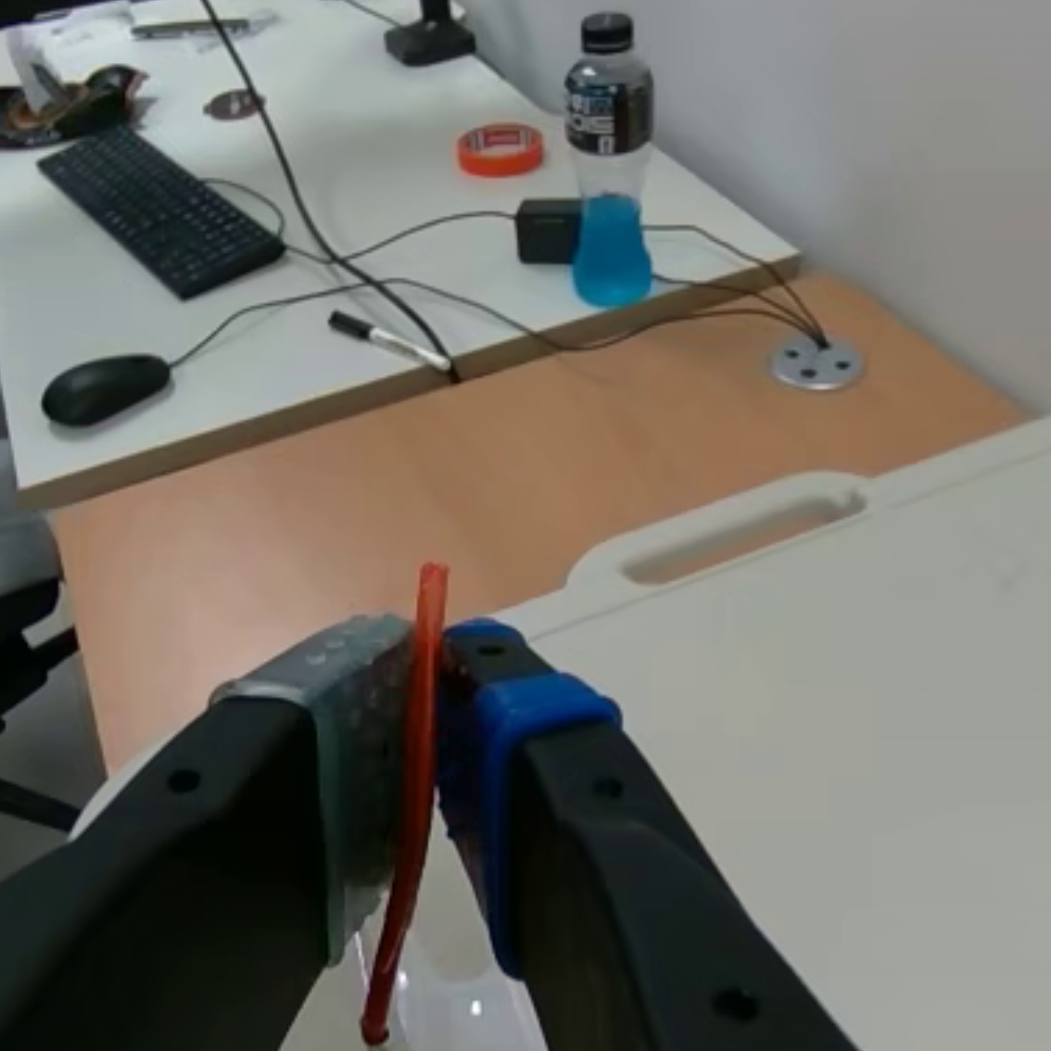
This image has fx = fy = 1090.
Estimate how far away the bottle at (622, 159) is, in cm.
85.1
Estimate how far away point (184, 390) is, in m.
0.882
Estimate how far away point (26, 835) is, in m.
1.468
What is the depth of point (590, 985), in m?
0.078
